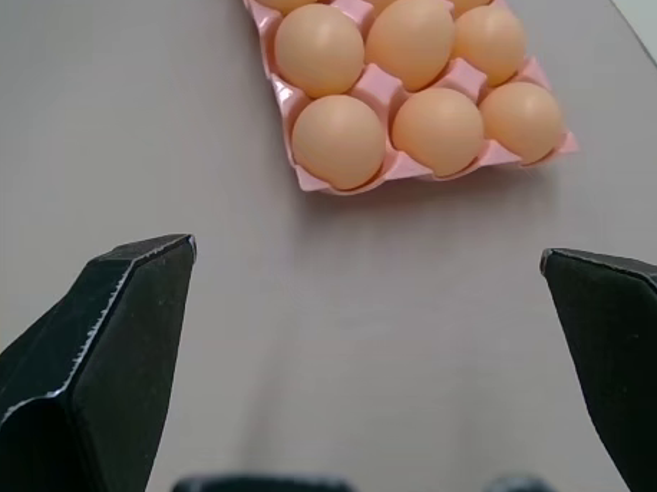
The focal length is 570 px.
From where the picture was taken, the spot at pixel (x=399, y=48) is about 0.253 meters away.
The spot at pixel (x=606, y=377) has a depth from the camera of 0.085 meters.
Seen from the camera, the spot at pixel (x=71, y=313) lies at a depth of 0.066 meters.
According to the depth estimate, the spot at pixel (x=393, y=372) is 0.214 meters from the camera.
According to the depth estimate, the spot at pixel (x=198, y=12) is 0.295 meters from the camera.
